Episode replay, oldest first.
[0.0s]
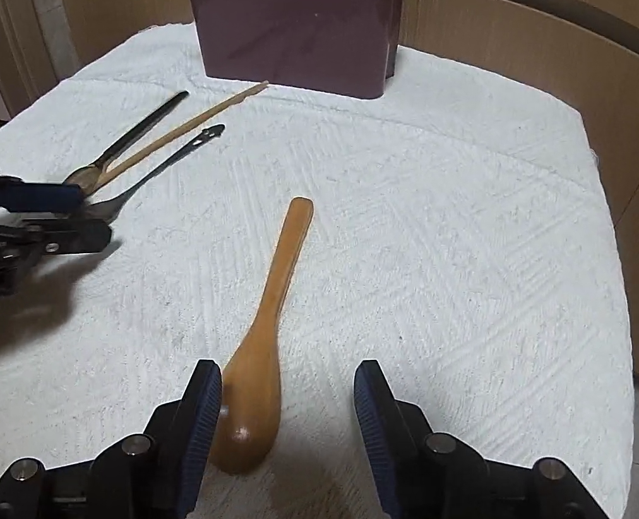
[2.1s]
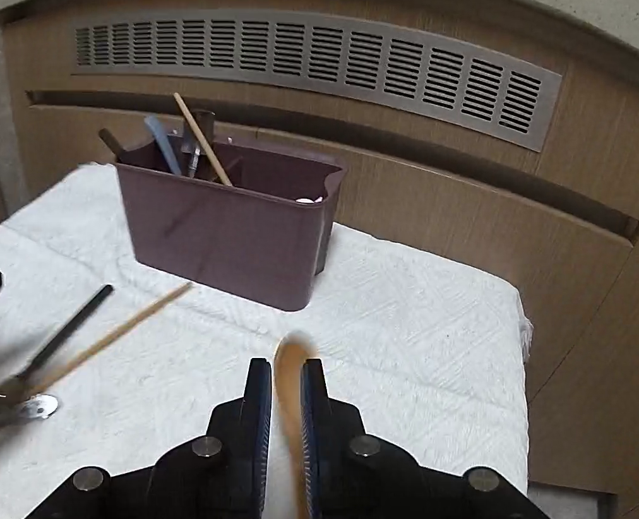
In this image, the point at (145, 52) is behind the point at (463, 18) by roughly 104 mm.
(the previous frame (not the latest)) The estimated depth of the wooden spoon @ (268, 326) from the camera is 166 mm.
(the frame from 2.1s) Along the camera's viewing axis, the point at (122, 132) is 459 mm out.
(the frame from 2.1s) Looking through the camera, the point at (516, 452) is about 233 mm away.
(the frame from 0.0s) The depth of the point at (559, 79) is 334 mm.
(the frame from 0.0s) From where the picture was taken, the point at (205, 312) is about 175 mm away.
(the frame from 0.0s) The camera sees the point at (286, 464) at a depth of 132 mm.
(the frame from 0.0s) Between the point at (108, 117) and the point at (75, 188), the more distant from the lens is the point at (108, 117).
